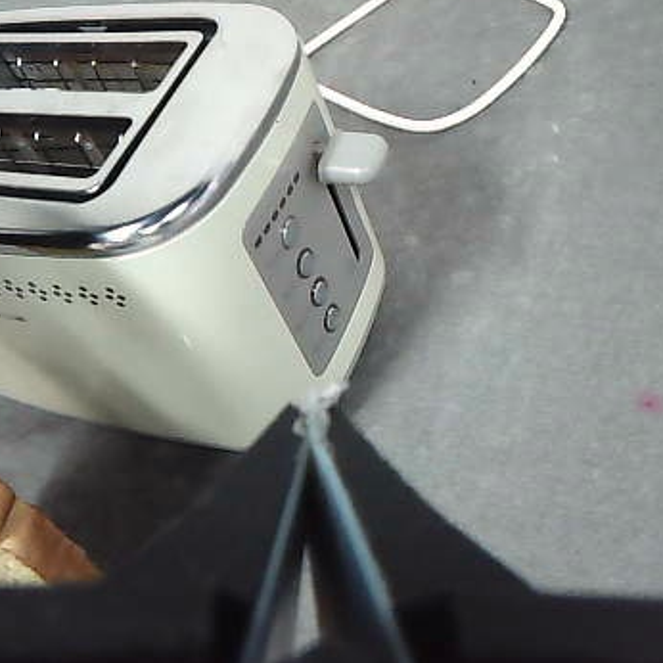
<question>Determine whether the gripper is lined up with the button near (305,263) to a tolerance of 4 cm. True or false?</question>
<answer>false</answer>
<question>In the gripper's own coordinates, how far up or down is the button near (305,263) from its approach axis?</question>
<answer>down by 7.1 cm</answer>
